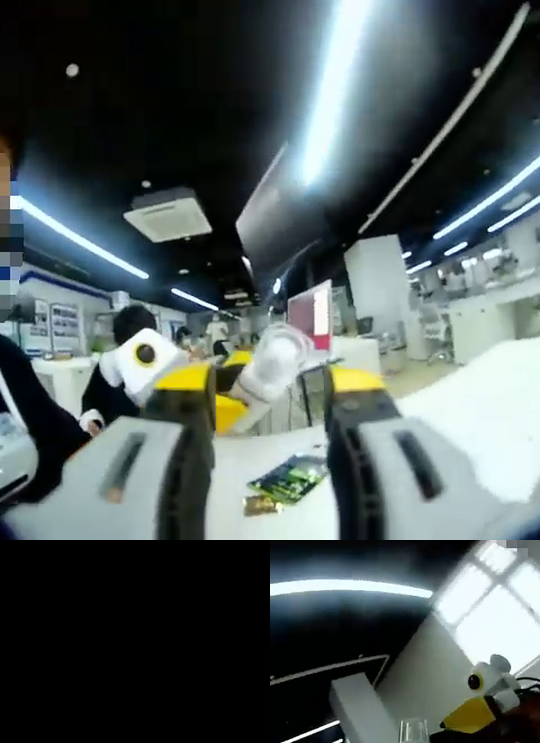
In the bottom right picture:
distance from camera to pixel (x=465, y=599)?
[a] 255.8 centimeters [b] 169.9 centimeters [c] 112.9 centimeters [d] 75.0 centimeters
[a] 255.8 centimeters
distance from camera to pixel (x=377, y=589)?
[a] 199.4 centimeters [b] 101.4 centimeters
[a] 199.4 centimeters
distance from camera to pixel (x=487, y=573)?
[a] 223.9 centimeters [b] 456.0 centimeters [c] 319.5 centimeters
[a] 223.9 centimeters
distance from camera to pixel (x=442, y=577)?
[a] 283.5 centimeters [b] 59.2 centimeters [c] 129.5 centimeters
[a] 283.5 centimeters
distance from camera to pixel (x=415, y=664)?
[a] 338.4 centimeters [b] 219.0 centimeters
[a] 338.4 centimeters
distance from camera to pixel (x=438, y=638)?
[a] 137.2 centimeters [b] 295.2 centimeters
[b] 295.2 centimeters
